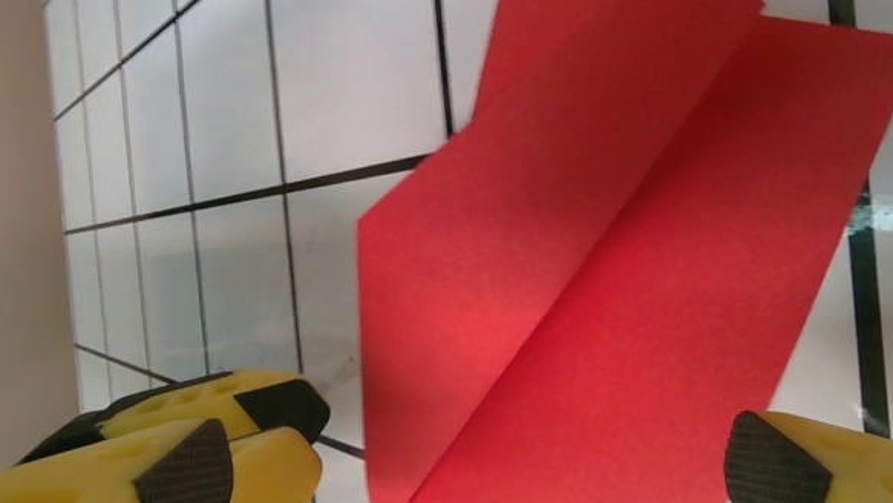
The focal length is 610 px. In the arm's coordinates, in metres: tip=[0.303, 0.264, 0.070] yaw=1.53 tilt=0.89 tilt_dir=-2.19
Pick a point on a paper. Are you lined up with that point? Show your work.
Paper: at (590, 279)
Spot straight below the gripper: (658, 377)
Gap right in the picture: about -0.015 m
Gap up in the picture: about 0.019 m
Picture right, in the arm's axes = (cos(yaw), sin(yaw)) = (cos(1.53), sin(1.53)) = (0.041, 0.999)
Picture up, in the arm's axes = (-sin(yaw), cos(yaw)) = (-0.999, 0.041)
Move = gap right * picture right + gap up * picture up = -0.015 * (0.041, 0.999) + 0.019 * (-0.999, 0.041) = (-0.020, -0.014) m
Target = tip + move = (0.303, 0.264) + (-0.020, -0.014) = (0.283, 0.250) m
Length of the move = sqrt((-0.020)^2 + (-0.014)^2) = 0.024 m
Lined up (within 0.02 m)? 0.024 >= 0.02, so no
